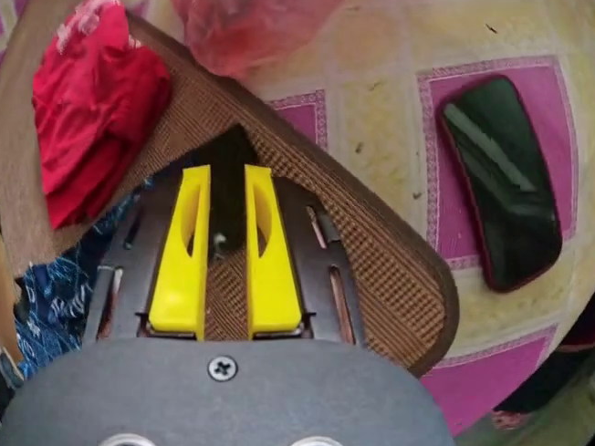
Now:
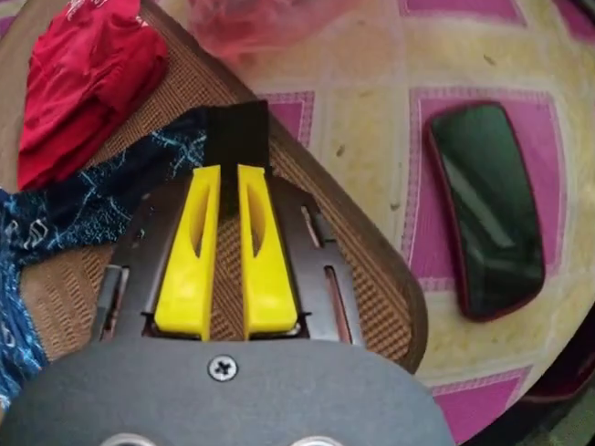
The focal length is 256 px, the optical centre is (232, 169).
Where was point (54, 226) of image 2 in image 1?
[91, 261]
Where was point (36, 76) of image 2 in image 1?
[43, 116]
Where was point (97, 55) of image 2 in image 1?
[100, 88]
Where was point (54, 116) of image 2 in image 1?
[72, 156]
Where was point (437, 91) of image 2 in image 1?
[444, 71]
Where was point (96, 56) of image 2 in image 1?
[99, 89]
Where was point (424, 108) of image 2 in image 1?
[434, 90]
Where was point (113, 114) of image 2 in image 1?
[130, 144]
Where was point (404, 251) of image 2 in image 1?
[430, 236]
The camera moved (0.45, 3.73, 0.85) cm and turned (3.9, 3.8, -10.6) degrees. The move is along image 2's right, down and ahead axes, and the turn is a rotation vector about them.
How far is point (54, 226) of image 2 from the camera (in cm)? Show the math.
Match in image 1: (91, 261)
Lens distortion: too large to triangulate
Estimated depth ≈ 37.4 cm
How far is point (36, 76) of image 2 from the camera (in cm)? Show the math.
Match in image 1: (43, 116)
Lens distortion: too large to triangulate
Estimated depth ≈ 41.3 cm
